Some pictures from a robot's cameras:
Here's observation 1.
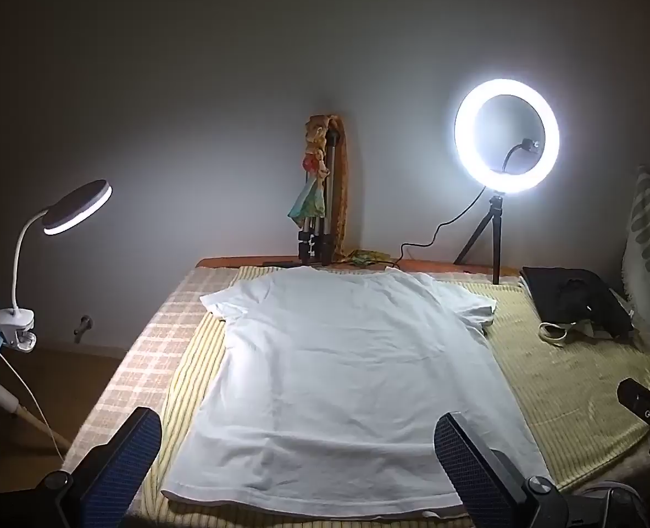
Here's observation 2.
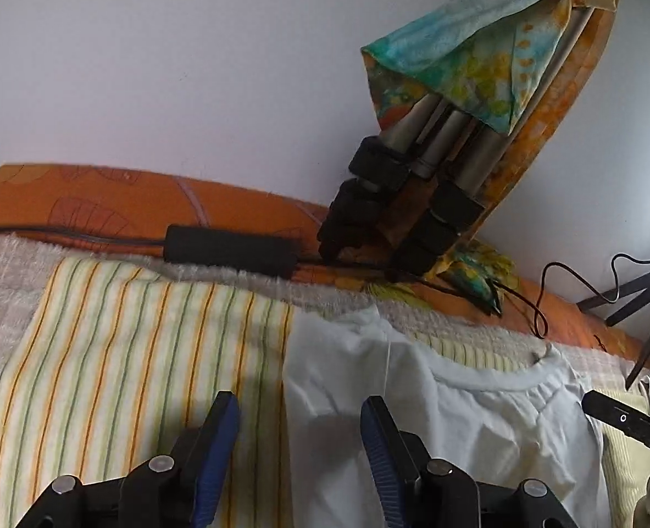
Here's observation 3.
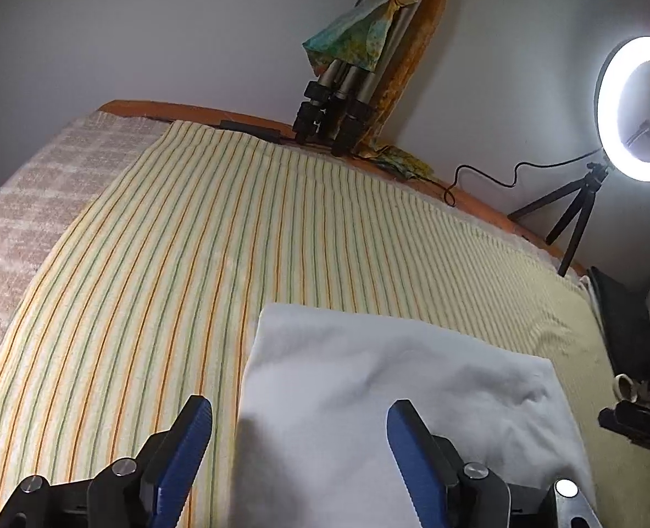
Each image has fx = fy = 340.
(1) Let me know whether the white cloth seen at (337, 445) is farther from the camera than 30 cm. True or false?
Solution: False.
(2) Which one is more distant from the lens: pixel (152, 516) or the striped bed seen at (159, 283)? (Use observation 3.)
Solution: Farther: the striped bed seen at (159, 283)
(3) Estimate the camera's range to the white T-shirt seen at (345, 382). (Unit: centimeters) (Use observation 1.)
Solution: Close to 42.1 cm.
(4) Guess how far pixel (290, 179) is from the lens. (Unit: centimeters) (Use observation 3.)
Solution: I'd estimate 30.3 cm.
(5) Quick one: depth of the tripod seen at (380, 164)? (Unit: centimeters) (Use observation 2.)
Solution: 15.8 cm.
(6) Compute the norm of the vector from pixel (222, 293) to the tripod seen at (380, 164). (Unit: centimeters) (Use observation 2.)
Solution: Best guess: 9.5 cm.
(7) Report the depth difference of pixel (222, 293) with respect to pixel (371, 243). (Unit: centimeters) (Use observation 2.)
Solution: Just about -7.3 cm.
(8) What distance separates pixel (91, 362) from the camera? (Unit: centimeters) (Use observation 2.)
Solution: Around 9.9 cm.
